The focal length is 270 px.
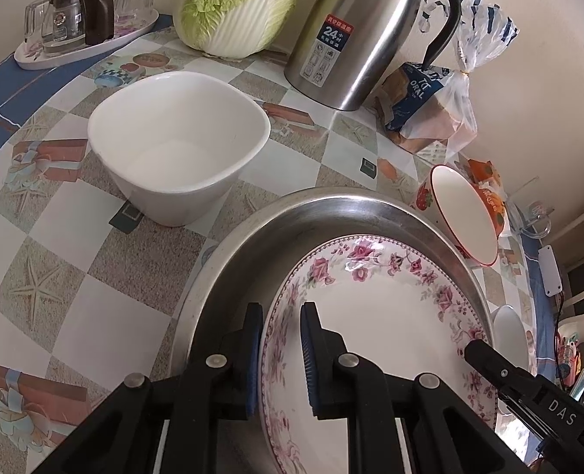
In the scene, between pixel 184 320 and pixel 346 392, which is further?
pixel 184 320

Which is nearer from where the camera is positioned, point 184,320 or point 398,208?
point 184,320

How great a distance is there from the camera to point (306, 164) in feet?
0.819

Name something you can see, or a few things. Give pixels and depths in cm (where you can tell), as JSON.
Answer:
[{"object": "bread bag", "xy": [428, 113], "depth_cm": 27.3}, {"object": "cabbage", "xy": [241, 1]}, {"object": "steel thermos", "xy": [363, 27], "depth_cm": 22.7}, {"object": "floral plate", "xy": [380, 326], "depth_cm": 15.1}, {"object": "square white bowl", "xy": [176, 148], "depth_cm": 20.3}, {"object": "steel basin", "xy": [237, 256], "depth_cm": 11.9}]

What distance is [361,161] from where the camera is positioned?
283 mm

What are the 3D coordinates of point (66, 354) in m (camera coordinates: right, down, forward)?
(-0.136, 0.071, 0.106)

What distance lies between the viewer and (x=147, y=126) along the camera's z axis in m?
0.175

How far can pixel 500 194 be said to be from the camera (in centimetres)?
39.7

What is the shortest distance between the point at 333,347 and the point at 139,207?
0.461 feet

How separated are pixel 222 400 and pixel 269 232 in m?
0.085

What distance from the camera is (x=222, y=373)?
0.070 m

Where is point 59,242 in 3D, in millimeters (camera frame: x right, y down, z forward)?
(-161, 3, 133)

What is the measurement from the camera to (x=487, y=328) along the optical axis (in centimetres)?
16.2

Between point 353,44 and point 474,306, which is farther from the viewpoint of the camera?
point 353,44

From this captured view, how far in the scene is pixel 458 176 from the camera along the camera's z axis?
250 millimetres

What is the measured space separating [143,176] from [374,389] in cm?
20.1

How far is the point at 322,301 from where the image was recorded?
14.1 cm

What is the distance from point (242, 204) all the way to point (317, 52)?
22.4 centimetres
